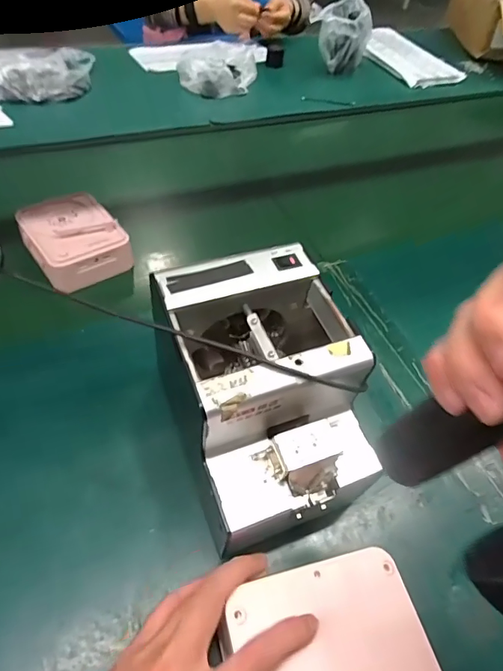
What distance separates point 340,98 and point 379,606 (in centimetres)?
105.7

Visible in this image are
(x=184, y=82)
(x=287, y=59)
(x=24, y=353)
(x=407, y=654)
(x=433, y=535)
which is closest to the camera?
(x=407, y=654)

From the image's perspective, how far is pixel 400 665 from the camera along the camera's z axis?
277mm

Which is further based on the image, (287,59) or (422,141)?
(422,141)

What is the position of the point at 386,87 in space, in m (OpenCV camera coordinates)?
(0.311, -0.569, 1.017)

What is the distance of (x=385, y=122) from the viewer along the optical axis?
1243 millimetres

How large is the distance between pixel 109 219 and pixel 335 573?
0.456 metres

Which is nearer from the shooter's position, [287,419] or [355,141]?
[287,419]

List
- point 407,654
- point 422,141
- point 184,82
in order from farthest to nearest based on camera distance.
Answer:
point 422,141 > point 184,82 > point 407,654

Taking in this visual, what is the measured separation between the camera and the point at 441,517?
0.381 metres

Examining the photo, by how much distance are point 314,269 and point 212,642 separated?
10.13 inches

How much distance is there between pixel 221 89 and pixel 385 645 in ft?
3.033

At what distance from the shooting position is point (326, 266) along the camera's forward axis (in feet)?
1.866

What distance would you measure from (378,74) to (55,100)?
0.711 metres

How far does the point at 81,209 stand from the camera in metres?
0.552

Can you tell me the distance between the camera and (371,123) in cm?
124.5

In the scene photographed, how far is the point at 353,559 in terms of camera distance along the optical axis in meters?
0.313

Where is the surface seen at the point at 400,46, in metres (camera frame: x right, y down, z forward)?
(0.376, -0.730, 1.120)

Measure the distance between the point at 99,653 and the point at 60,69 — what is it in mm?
917

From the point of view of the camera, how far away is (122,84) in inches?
34.29

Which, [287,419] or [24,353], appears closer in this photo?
[287,419]

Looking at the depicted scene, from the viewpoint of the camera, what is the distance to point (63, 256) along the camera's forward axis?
19.52 inches

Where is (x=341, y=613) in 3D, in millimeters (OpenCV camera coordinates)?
(59, 181, 289)
